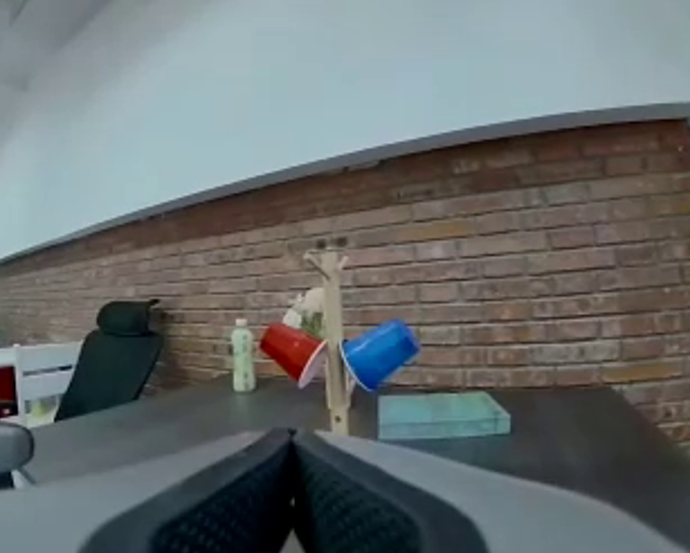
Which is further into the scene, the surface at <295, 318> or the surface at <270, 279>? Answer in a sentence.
Looking at the surface at <295, 318> and the surface at <270, 279>, the one further back is the surface at <270, 279>.

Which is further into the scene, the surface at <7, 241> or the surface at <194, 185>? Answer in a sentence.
Looking at the surface at <7, 241> and the surface at <194, 185>, the one further back is the surface at <7, 241>.

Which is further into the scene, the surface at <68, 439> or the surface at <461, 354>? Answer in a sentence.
Looking at the surface at <68, 439> and the surface at <461, 354>, the one further back is the surface at <461, 354>.

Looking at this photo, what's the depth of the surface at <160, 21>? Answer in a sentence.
Judging by eye, the surface at <160, 21> is 128.2 centimeters from the camera.

